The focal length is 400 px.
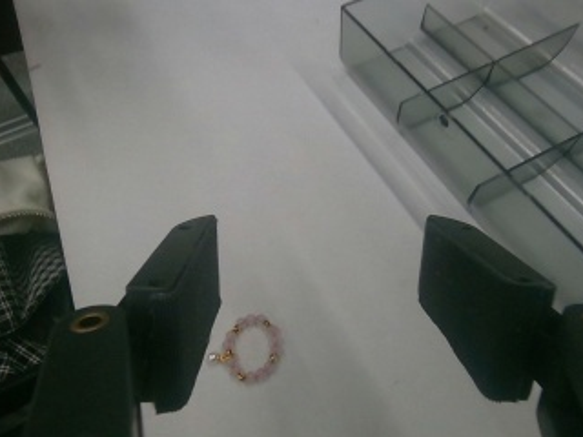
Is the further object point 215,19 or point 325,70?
point 215,19

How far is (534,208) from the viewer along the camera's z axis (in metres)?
0.153

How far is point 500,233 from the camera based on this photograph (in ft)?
0.612

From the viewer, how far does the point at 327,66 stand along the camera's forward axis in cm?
25.9

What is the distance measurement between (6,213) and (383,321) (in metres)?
0.207

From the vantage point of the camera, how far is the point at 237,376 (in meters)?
0.167

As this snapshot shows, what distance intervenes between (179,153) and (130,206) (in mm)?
42

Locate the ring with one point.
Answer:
[250,348]

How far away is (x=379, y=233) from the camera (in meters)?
0.198

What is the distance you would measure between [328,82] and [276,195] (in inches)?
3.53

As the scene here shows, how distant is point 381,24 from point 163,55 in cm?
14.7

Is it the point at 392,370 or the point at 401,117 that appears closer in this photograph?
the point at 392,370

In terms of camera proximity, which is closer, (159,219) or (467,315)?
(467,315)

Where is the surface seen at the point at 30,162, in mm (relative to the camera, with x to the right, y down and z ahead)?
(-208, -44, 306)

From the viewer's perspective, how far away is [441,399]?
16.1cm

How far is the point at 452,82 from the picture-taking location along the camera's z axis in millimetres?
213

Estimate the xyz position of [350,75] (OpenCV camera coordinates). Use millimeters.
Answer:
(38, -91, 254)

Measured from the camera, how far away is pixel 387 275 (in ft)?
0.615
